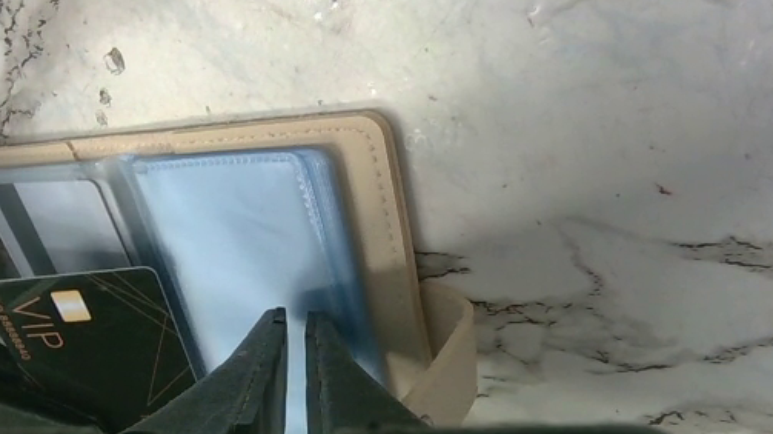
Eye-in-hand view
- the black VIP card at pixel (92, 337) lateral offset from jaws: left: 6.7 cm
- the black VIP card at pixel (92, 337) camera range: 19.2 cm
